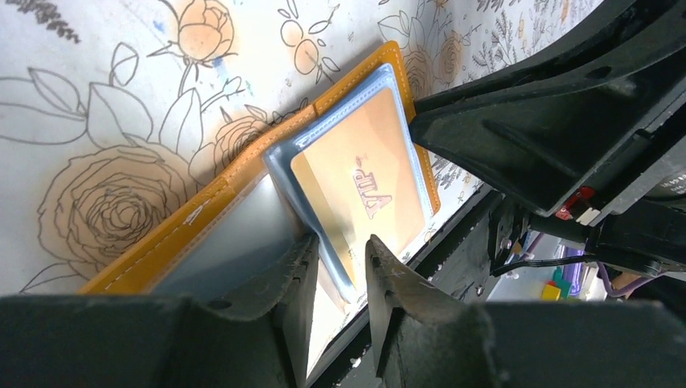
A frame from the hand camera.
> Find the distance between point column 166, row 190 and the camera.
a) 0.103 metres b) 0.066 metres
a) 0.103 metres
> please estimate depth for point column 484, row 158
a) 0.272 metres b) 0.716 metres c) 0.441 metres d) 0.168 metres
d) 0.168 metres
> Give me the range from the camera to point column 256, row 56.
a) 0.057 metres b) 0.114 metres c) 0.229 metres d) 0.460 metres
b) 0.114 metres
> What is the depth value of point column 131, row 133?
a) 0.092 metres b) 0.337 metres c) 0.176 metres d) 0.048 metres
a) 0.092 metres
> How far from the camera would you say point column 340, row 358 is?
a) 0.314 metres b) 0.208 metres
b) 0.208 metres
